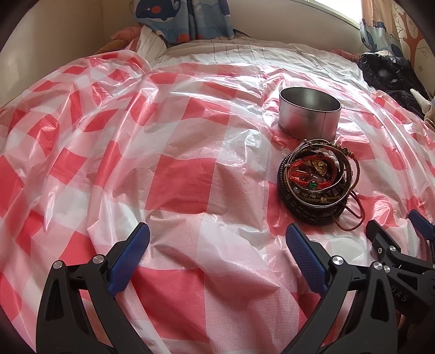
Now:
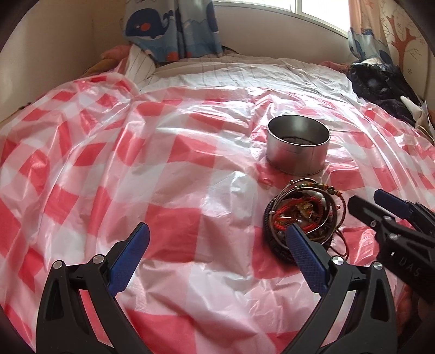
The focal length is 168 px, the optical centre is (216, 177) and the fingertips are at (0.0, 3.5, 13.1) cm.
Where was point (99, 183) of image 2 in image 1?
[111, 138]
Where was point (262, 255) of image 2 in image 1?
[277, 211]
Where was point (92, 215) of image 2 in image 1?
[100, 170]
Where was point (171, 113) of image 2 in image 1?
[185, 81]
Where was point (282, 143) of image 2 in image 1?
[294, 108]
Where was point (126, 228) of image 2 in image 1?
[135, 180]
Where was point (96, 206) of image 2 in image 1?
[105, 160]
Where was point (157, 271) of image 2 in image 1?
[165, 221]
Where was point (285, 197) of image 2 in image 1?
[299, 155]
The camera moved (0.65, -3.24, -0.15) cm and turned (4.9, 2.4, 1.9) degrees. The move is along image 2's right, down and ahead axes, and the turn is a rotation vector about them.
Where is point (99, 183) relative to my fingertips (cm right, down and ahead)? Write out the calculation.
Same point in image 1: (111, 138)
Lens distortion: too large to triangulate
Estimated depth ≈ 15.6 cm
Right of the camera ≈ -13.1 cm
Down from the camera ≈ 0.6 cm
Offset = (right, down, depth) − fingertips = (-13.1, 0.6, 15.6) − (0.0, 3.5, 13.1) = (-13.1, -2.9, 2.5) cm
If I closed now, would that point be between the fingertips? no
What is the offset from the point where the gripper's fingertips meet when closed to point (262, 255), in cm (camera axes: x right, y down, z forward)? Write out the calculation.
Same point in image 1: (277, 211)
Lens distortion: too large to triangulate
Estimated depth ≈ 13.8 cm
Right of the camera ≈ 4.2 cm
Down from the camera ≈ 7.1 cm
Offset = (right, down, depth) − fingertips = (4.2, 7.1, 13.8) − (0.0, 3.5, 13.1) = (4.2, 3.6, 0.7) cm
If I closed now, would that point be between the fingertips? no
